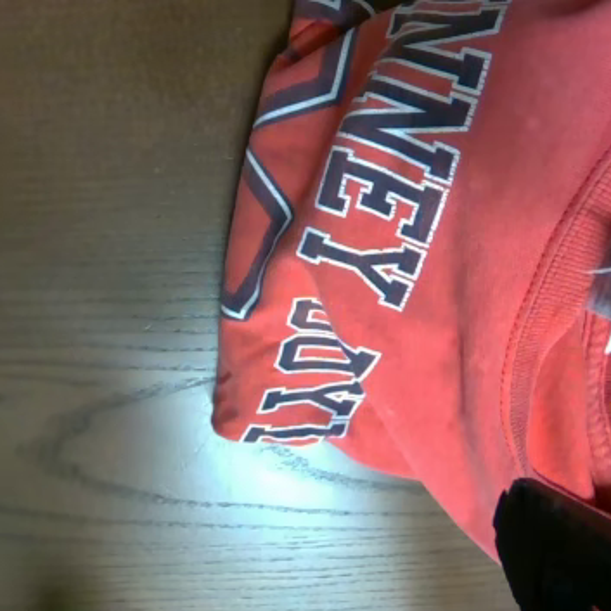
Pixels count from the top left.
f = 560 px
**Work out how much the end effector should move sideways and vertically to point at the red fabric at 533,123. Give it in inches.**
right by 3.6, up by 1.9

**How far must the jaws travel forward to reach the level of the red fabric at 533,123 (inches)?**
4.3

